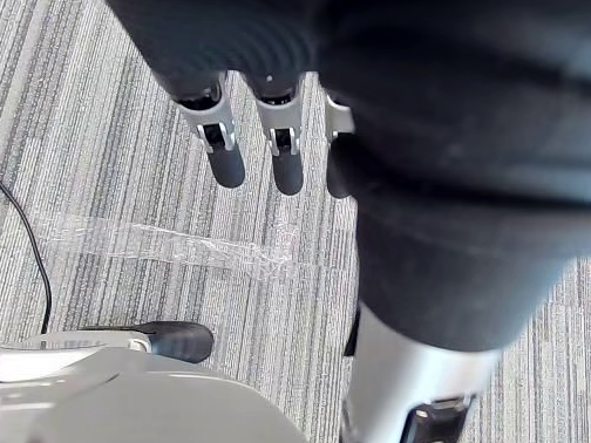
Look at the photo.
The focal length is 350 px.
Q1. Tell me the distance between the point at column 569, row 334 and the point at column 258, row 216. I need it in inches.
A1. 29.8 inches.

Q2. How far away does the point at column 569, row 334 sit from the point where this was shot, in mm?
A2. 750 millimetres.

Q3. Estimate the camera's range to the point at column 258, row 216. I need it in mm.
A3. 609 millimetres.

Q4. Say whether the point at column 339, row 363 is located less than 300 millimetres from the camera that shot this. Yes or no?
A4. No.

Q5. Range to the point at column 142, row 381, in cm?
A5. 18.8 centimetres.

